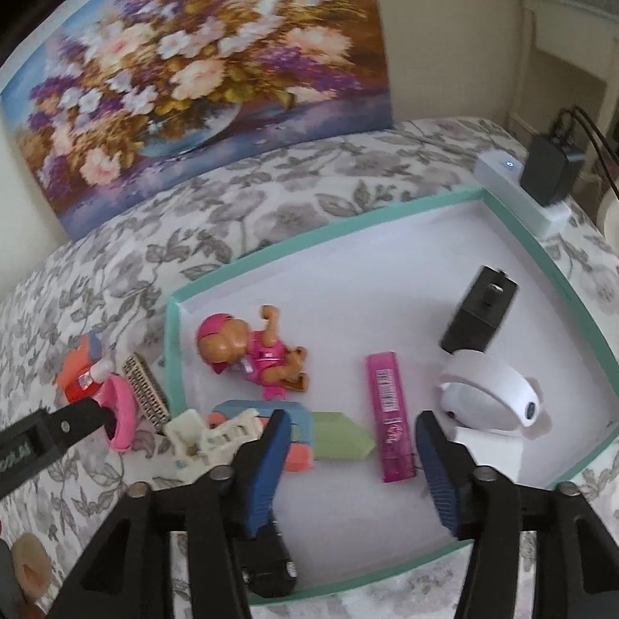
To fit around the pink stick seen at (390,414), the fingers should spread 2.0 centimetres.
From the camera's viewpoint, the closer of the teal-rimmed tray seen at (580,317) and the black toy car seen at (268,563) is the black toy car.
